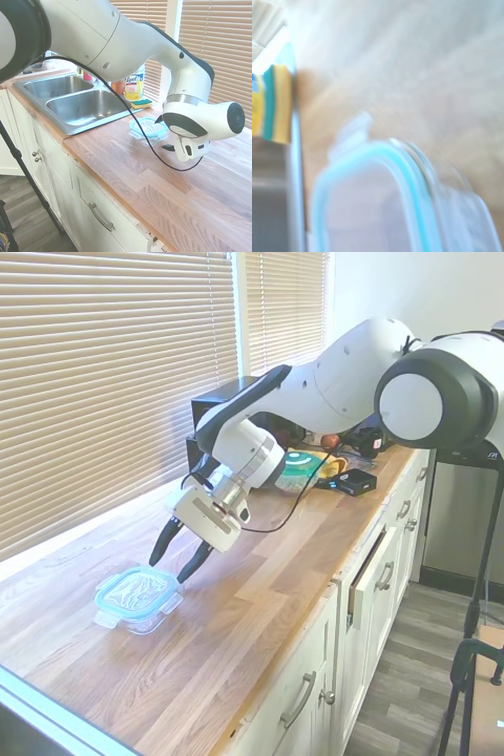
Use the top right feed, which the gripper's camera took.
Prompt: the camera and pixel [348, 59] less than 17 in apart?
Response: yes

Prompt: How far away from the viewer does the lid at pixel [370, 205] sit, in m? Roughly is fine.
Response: 0.29 m, roughly.

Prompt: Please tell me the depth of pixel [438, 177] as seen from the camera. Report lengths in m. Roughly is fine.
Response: Somewhere near 0.23 m.

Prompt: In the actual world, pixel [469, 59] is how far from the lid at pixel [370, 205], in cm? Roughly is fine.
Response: About 15 cm apart.

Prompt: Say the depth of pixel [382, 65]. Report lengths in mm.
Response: Maybe 288 mm.

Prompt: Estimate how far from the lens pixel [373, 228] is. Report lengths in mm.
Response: 283 mm or so.

